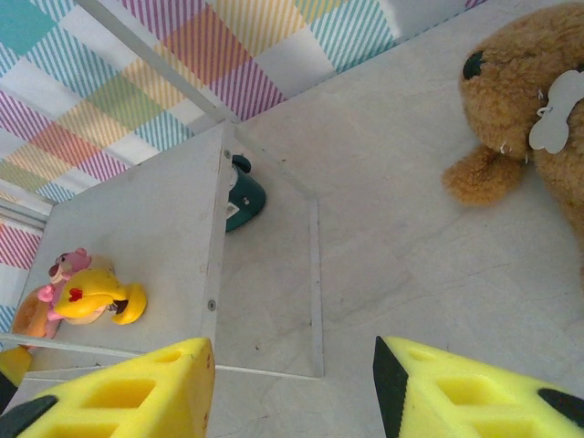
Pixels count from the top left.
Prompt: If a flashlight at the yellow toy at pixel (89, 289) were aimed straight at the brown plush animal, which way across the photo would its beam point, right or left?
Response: Right.

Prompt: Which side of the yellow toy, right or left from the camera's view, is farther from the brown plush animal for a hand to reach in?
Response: Left.

